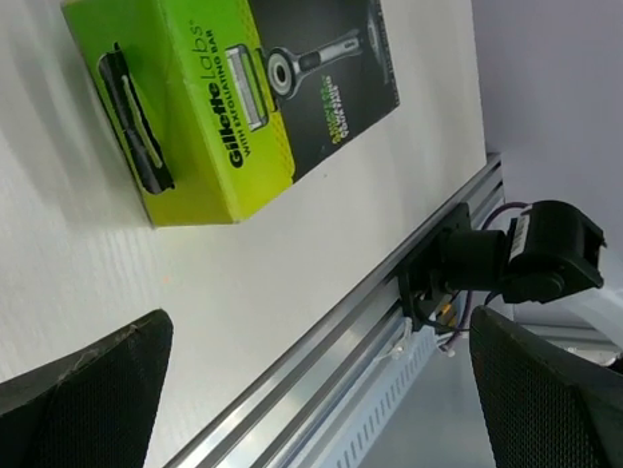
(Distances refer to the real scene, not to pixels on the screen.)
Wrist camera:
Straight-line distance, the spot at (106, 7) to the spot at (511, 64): 662 mm.
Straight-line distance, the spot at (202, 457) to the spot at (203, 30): 205 mm.
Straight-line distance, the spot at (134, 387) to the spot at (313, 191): 253 mm.
